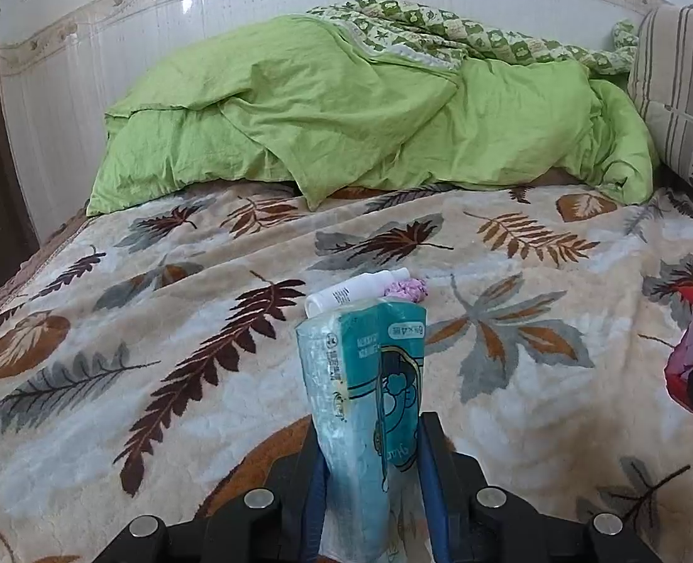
Query: Length of the straight line joining pixel column 690, row 171 and the teal tissue pack at pixel column 362, row 409?
Result: In the real scene, pixel column 690, row 171 and the teal tissue pack at pixel column 362, row 409 are separated by 79.5 centimeters, point to point.
Query: For the teal tissue pack at pixel column 362, row 409 and pixel column 690, row 171, which is farther from the camera?
Result: Between the teal tissue pack at pixel column 362, row 409 and pixel column 690, row 171, the more distant from the lens is pixel column 690, row 171.
Query: which is deeper pixel column 457, row 553 or pixel column 70, row 411
Result: Between pixel column 457, row 553 and pixel column 70, row 411, the object deeper in the scene is pixel column 70, row 411.
Query: I'm trying to figure out if pixel column 192, row 202 or pixel column 553, row 239 is closer to the camera. Which?
Result: Of the two, pixel column 192, row 202 and pixel column 553, row 239, the one nearest the camera is pixel column 553, row 239.
